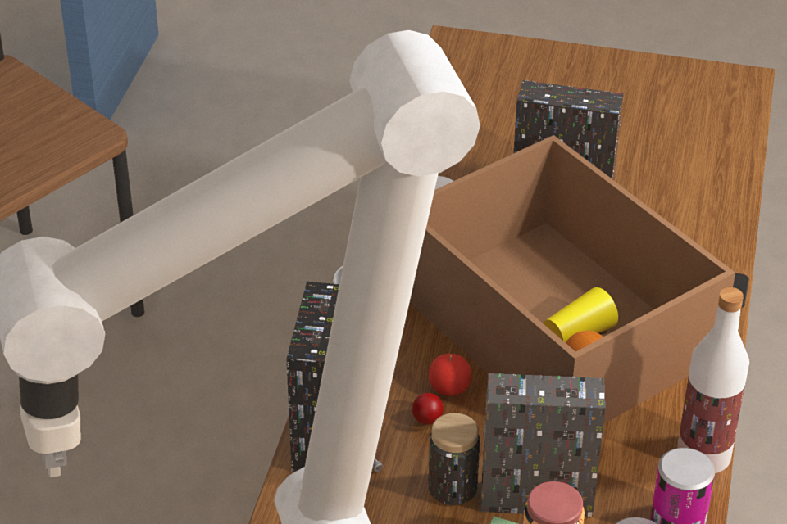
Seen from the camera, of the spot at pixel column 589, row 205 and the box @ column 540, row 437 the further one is the spot at pixel column 589, row 205.
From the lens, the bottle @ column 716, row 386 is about 2.38 meters away.
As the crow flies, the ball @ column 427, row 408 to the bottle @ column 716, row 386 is 0.41 meters.
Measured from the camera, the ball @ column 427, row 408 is 2.53 meters away.
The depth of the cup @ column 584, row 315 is 2.65 meters.
